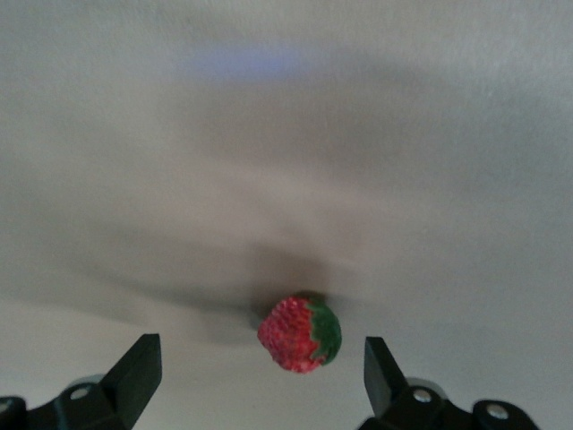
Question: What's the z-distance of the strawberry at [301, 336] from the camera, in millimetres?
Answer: 145 mm.

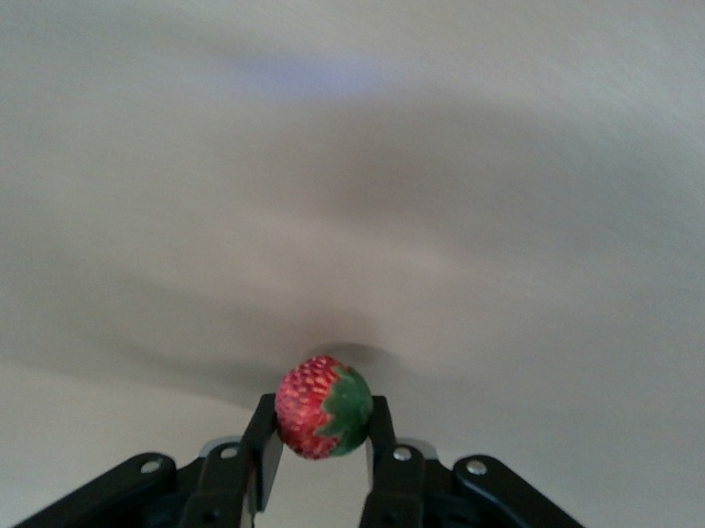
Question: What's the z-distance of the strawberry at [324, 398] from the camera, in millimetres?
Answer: 131 mm.

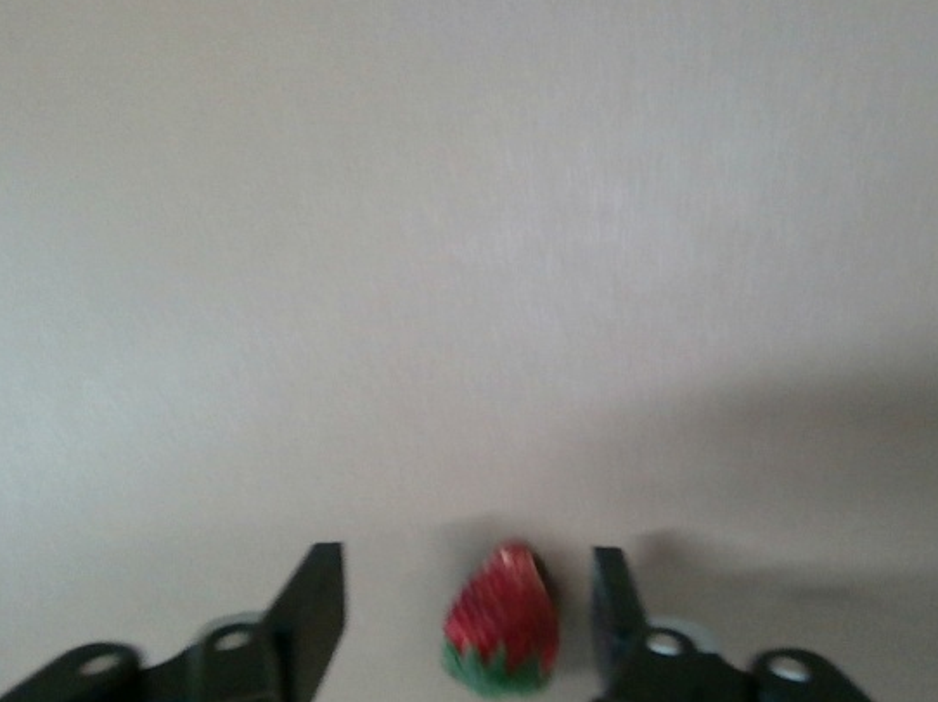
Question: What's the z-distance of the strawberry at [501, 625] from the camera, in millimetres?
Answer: 176 mm.

